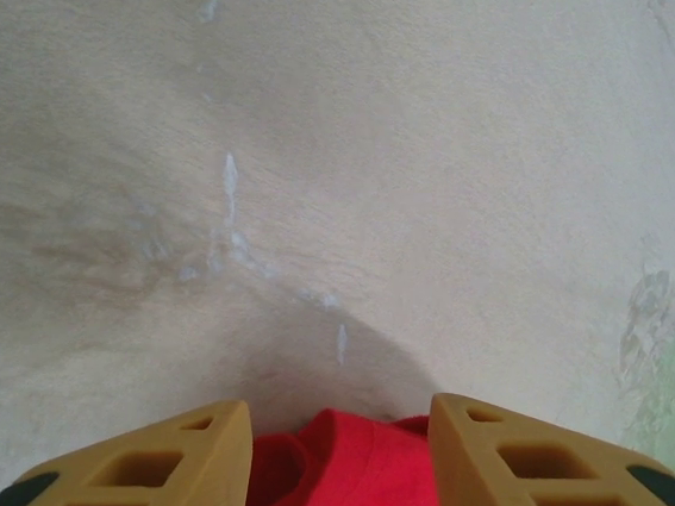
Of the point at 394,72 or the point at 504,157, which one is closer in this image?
the point at 394,72

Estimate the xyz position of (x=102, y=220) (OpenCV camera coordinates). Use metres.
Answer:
(-0.053, -0.007, 0.103)

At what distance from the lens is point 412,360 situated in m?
0.173

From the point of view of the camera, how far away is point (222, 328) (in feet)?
0.410

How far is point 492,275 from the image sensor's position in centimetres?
19.3

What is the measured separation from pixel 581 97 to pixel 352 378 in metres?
0.162

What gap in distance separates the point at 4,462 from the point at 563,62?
0.757 feet

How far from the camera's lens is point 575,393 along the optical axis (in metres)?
0.259

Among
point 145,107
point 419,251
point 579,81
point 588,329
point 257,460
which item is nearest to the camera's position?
point 145,107

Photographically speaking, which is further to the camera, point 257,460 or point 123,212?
point 257,460

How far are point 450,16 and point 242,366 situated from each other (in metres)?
0.130

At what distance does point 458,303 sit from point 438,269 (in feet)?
0.066

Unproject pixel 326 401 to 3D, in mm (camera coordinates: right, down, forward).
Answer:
(-4, 49, 152)

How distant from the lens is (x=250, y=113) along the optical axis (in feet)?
0.388

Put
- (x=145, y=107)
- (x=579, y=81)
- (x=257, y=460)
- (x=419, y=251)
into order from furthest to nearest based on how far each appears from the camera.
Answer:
(x=579, y=81), (x=419, y=251), (x=257, y=460), (x=145, y=107)

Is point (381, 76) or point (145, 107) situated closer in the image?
point (145, 107)

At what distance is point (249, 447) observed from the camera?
0.094m

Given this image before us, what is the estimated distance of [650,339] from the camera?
311 mm

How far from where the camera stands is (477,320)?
0.192 meters

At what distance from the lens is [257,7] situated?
0.114 meters

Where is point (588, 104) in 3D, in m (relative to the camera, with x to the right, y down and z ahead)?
(0.116, -0.069, 0.212)

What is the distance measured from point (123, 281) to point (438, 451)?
7.8 centimetres

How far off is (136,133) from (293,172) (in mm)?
42
